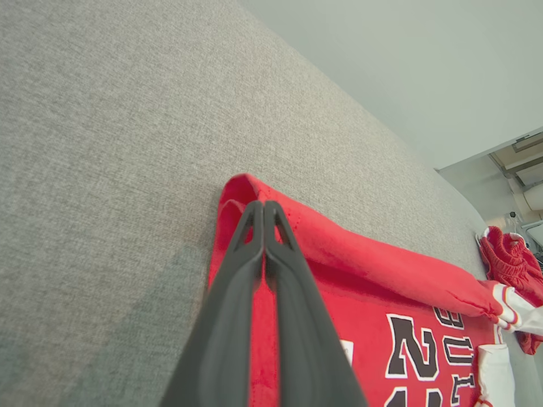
Say the depth of the spot at pixel 218,226. [inches]

5.5 in

What's the distance from my viewpoint to the spot at pixel 438,63 (inches)?

24.9 in

What distance separates the spot at pixel 87,285 from the camera (inches)?

4.0 in

When you look at this photo, can you tell me which of the two, the spot at pixel 259,164 or the spot at pixel 344,161, is positioned farther away from the camera that took it?

The spot at pixel 344,161

Can you tell how far the spot at pixel 363,340 is from the camera (inches)?

7.5 in

How far does the spot at pixel 187,37 lie from the point of view of this shot (inches)?

7.2 in

How far is the spot at pixel 344,161 from the spot at pixel 187,37 (inches)?

6.4 in

